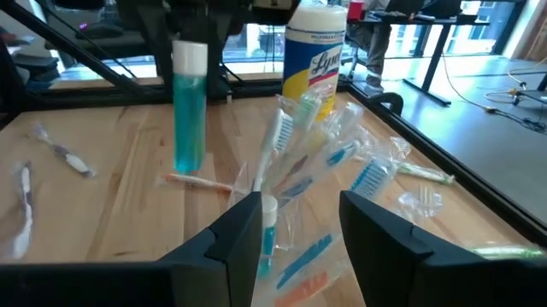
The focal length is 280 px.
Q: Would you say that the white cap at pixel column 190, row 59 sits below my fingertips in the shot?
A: No.
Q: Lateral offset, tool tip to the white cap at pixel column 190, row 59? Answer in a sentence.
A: It comes to 6.9 centimeters left.
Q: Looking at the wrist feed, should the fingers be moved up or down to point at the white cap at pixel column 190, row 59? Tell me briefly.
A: Up, toward the white cap at pixel column 190, row 59.
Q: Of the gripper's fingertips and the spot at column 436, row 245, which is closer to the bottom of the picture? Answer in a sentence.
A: The spot at column 436, row 245 is nearer the bottom of the picture than the gripper's fingertips.
